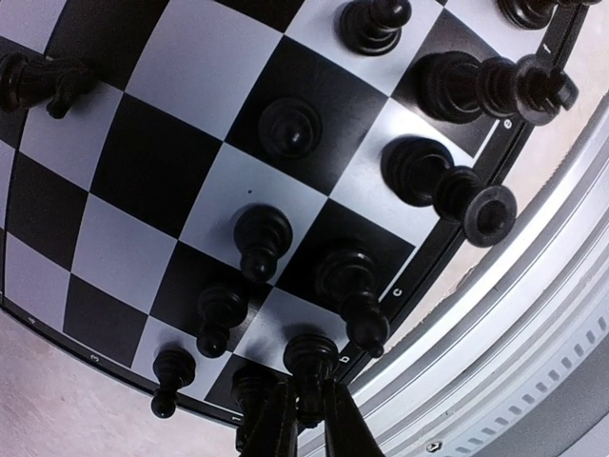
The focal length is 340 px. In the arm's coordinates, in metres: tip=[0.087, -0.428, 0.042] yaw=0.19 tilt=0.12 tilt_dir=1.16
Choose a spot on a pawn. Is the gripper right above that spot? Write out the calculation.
Pawn: at (174, 366)
Where the gripper would land: (309, 395)
Offset right in the image ≈ -0.046 m
Offset up in the image ≈ 0.001 m
Image right, in the arm's axes = (cos(yaw), sin(yaw)) = (cos(0.19), sin(0.19)) = (0.982, 0.189)
Image up, in the arm's axes = (-sin(yaw), cos(yaw)) = (-0.189, 0.982)
Move = offset right * image right + offset up * image up = -0.046 * (0.982, 0.189) + 0.001 * (-0.189, 0.982) = (-0.045, -0.008) m
Target = tip + move = (0.087, -0.428) + (-0.045, -0.008) = (0.042, -0.436) m
Distance to move = sqrt((-0.045)^2 + (-0.008)^2) = 0.046 m
Lined up (within 0.02 m)? 0.046 >= 0.02, so no
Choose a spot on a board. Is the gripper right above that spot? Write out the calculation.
Board: at (126, 192)
Where the gripper would land: (309, 395)
Offset right in the image ≈ -0.049 m
Offset up in the image ≈ 0.061 m
Image right, in the arm's axes = (cos(yaw), sin(yaw)) = (cos(0.19), sin(0.19)) = (0.982, 0.189)
Image up, in the arm's axes = (-sin(yaw), cos(yaw)) = (-0.189, 0.982)
Move = offset right * image right + offset up * image up = -0.049 * (0.982, 0.189) + 0.061 * (-0.189, 0.982) = (-0.060, 0.051) m
Target = tip + move = (0.087, -0.428) + (-0.060, 0.051) = (0.027, -0.377) m
Distance to move = sqrt((-0.060)^2 + 0.051^2) = 0.079 m
Lined up (within 0.02 m)? 0.079 >= 0.02, so no
